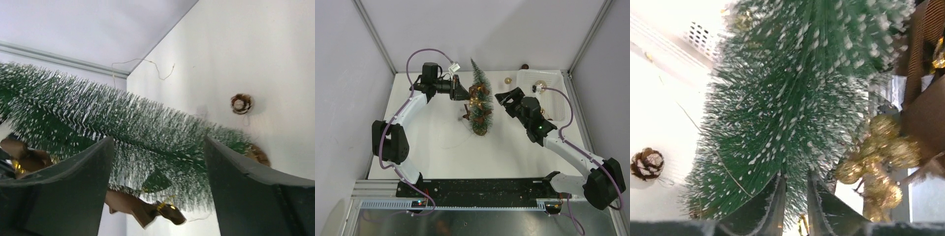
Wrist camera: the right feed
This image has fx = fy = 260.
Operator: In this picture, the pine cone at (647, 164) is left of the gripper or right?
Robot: Left.
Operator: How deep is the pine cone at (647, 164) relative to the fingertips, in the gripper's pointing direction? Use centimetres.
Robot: About 10.0 cm.
